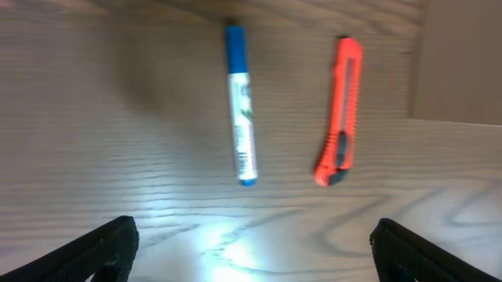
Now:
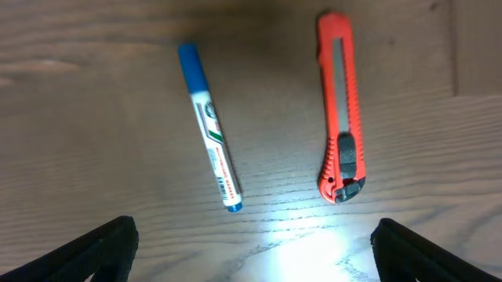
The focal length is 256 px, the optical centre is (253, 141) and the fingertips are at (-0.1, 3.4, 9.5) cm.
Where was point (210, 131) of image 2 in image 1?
[241, 109]
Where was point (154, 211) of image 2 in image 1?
[164, 179]
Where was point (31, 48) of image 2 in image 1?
out of view
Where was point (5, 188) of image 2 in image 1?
out of view
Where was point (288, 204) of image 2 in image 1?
[287, 184]
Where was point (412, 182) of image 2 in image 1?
[374, 175]
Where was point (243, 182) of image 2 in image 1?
[258, 160]
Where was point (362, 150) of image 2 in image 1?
[353, 146]
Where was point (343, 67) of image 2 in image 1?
[347, 81]
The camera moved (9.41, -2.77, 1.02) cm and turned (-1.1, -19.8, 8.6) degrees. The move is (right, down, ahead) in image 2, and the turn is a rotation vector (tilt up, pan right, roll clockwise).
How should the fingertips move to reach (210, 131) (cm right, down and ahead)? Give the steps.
Same point in image 1: (241, 109)
Lens distortion: small
With the camera's turn undone = (241, 109) rotated by (1.1, 19.8, -8.6) degrees = (326, 98)
Parallax in x = 326 - 210 = 116 px
Pixels from centre = 326 - 253 = 73 px
Depth = (focal length * move right - pixels from centre * move ahead) / parallax = (256 * 9.41 - 73 * 1.02) / 116 = (2408.96 - 74.46) / 116 = 2334.5 / 116 = 20.1 cm
Right of the camera = (x - centre x) * depth / focal length = (210 - 253) * 20.1 / 256 = -3.4 cm
Down from the camera = (y - centre y) * depth / focal length = (131 - 141) * 20.1 / 256 = -0.8 cm
Offset = (right, down, depth) - fingertips = (-3.4, -0.8, 20.1) - (-0.1, 3.4, 9.5) = (-3.3, -4.2, 10.6) cm
Between the fingers? no
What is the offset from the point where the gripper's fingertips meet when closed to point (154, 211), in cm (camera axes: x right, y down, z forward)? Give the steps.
Same point in image 1: (164, 179)
Lens distortion: small
With the camera's turn undone = (164, 179) rotated by (1.1, 19.8, -8.6) degrees = (261, 178)
Parallax in x = 261 - 154 = 107 px
Pixels from centre = 261 - 253 = 8 px
Depth = (focal length * move right - pixels from centre * move ahead) / parallax = (256 * 9.41 - 8 * 1.02) / 107 = (2408.96 - 8.16) / 107 = 2400.8 / 107 = 22.4 cm
Right of the camera = (x - centre x) * depth / focal length = (154 - 253) * 22.4 / 256 = -8.7 cm
Down from the camera = (y - centre y) * depth / focal length = (211 - 141) * 22.4 / 256 = 6.1 cm
Offset = (right, down, depth) - fingertips = (-8.7, 6.1, 22.4) - (-0.1, 3.4, 9.5) = (-8.6, 2.7, 12.9) cm
Between the fingers? no
